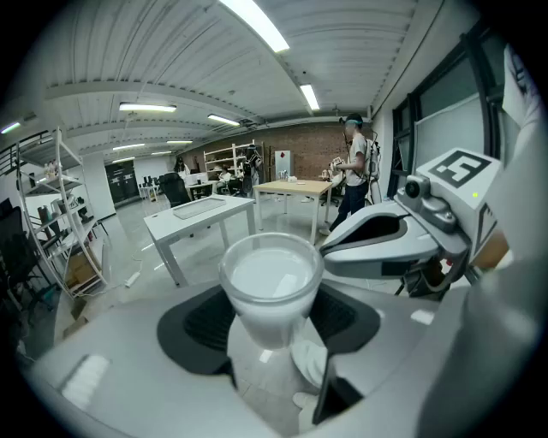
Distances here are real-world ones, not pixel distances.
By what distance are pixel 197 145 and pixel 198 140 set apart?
0.382m

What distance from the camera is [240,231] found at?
2.074 m

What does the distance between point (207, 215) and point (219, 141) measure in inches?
234.83

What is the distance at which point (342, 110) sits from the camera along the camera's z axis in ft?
9.284

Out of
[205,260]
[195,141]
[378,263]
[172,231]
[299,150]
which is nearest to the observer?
[378,263]

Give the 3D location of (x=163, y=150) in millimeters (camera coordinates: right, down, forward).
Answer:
(-5369, -3286, 4752)

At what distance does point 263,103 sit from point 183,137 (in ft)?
14.013

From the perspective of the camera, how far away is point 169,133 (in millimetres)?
3682

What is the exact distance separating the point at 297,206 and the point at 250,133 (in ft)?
11.868

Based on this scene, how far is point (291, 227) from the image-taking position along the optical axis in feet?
7.069

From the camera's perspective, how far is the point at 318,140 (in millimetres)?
3645

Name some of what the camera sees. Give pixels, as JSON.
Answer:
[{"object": "white cup", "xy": [269, 277]}]

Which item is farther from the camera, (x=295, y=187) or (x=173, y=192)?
(x=173, y=192)

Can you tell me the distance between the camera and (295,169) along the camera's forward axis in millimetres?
4297

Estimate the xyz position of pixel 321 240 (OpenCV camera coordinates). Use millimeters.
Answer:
(668, 321, 1742)

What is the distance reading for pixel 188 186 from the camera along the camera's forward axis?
2432 mm

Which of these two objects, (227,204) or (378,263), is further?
(227,204)

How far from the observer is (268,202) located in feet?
11.474
